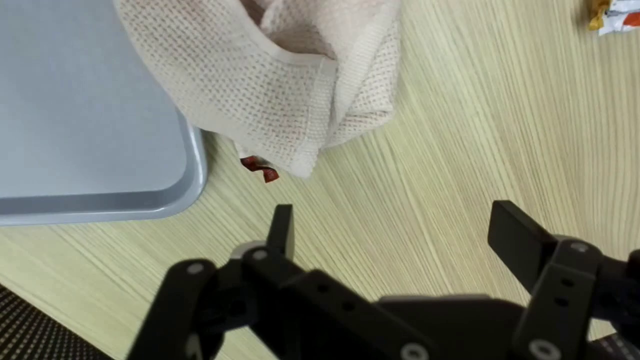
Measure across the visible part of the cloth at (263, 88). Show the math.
Actual span: about 16.3 cm
Edge pixels: (164, 88), (395, 88)
Apparent span = 395 - 164 = 231 px
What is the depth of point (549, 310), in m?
0.080
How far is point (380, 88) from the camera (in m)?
0.267
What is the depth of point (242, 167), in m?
0.323
